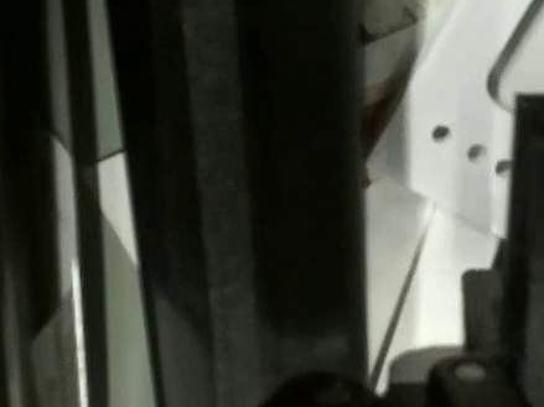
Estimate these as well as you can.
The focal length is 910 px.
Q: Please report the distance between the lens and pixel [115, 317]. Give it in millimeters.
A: 201 millimetres.
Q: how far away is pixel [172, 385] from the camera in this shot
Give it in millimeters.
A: 164 millimetres.
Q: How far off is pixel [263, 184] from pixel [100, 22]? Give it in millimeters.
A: 47 millimetres.
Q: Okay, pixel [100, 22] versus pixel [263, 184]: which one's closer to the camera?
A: Pixel [263, 184].
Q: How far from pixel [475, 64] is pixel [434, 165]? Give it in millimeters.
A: 21 millimetres.
